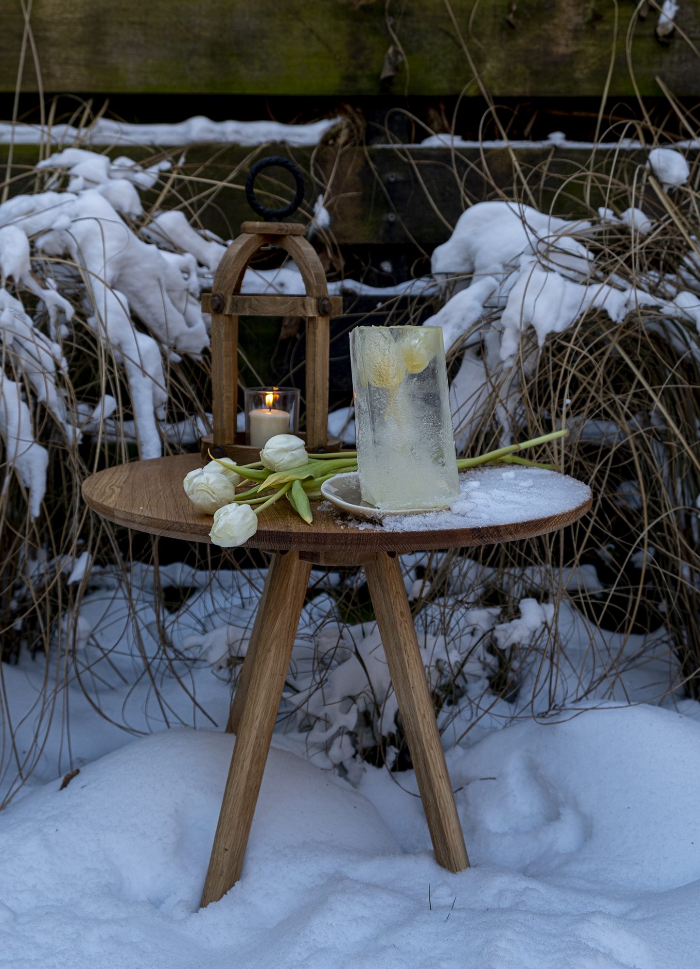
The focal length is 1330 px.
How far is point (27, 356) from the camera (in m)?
1.56
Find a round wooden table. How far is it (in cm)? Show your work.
Position in the image: (280, 621)
Endpoints: (183, 454), (466, 865)
Size in pixels = sqrt((466 - 183)^2 + (865 - 454)^2) = 499 px
Real size ≈ 50.7 cm
Depth = focal length * real size / size in pixels = 1330 * 50.7 / 499 = 135.1 cm
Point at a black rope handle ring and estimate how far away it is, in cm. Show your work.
Position in the image: (264, 208)
Endpoints: (272, 221), (275, 155)
Size in pixels = sqrt((275 - 272)^2 + (221 - 155)^2) = 66 px
Real size ≈ 7.0 cm
Depth = focal length * real size / size in pixels = 1330 * 7.0 / 66 = 141.1 cm
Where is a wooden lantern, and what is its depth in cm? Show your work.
Position in the image: (269, 306)
Endpoints: (254, 460), (277, 158)
Size in pixels = sqrt((277 - 254)^2 + (460 - 158)^2) = 303 px
Real size ≈ 32.1 cm
Depth = focal length * real size / size in pixels = 1330 * 32.1 / 303 = 140.9 cm
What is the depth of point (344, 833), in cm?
145.8
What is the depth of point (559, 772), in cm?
154.3
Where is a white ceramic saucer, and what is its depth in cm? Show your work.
Position in the image: (355, 502)
Endpoints: (321, 486), (442, 510)
Size in pixels = sqrt((442 - 321)^2 + (510 - 486)^2) = 123 px
Real size ≈ 11.9 cm
Depth = focal length * real size / size in pixels = 1330 * 11.9 / 123 = 128.7 cm
